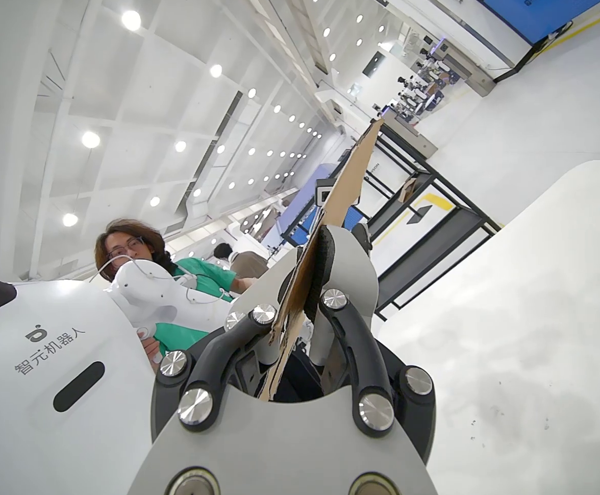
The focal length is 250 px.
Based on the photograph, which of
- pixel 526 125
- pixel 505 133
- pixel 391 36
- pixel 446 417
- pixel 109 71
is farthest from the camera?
pixel 391 36

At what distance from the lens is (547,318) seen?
337 mm

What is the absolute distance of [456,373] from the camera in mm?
404

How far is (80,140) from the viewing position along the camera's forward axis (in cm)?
290.0

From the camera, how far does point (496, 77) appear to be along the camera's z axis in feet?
10.284

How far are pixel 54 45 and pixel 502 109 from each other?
4.762 meters

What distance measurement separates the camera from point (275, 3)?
12.823ft

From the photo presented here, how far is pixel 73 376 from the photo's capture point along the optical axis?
0.874ft

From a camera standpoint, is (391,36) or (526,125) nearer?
(526,125)

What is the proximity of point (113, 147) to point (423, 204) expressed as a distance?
4.209 meters

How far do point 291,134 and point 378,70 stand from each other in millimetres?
2407

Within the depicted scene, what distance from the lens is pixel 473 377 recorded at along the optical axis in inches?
14.76

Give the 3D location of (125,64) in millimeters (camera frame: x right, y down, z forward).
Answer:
(-2159, -2250, 2814)

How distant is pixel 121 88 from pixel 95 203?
5.675 feet

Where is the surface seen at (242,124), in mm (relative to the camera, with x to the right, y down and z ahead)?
(-1258, -2493, 5014)

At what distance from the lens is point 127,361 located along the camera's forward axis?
13.04 inches

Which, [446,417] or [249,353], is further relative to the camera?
[446,417]

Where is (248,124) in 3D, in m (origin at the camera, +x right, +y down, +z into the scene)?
(-1.154, -2.542, 5.118)

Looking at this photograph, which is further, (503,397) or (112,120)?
(112,120)

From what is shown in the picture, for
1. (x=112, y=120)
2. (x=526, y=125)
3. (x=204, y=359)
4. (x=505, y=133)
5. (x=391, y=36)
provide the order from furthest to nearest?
(x=391, y=36) → (x=112, y=120) → (x=505, y=133) → (x=526, y=125) → (x=204, y=359)

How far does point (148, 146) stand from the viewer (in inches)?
148.06

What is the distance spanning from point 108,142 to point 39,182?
96.1 centimetres

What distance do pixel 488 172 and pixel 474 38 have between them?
2184 mm
